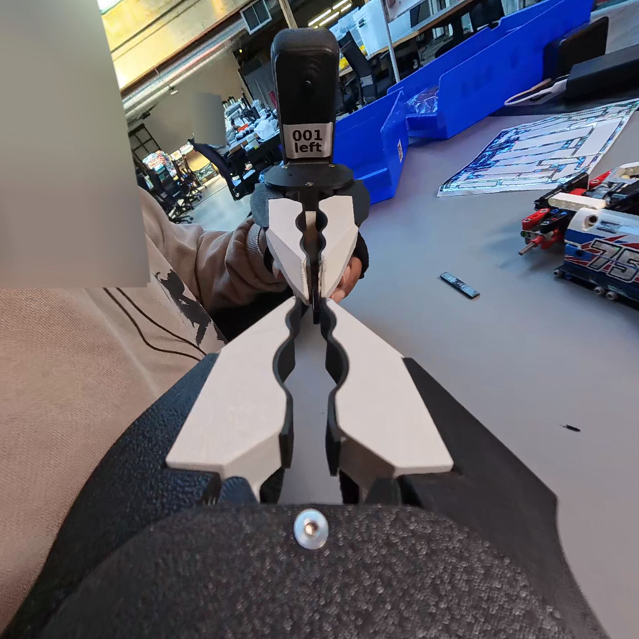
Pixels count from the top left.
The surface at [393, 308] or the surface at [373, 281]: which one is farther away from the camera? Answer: surface at [373, 281]
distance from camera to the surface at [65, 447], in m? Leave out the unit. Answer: 0.147
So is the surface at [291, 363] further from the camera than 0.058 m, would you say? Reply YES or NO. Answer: YES
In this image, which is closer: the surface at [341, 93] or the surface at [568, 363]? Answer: surface at [568, 363]
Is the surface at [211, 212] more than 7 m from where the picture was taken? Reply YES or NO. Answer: NO
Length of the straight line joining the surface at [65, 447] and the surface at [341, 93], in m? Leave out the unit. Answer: 4.918
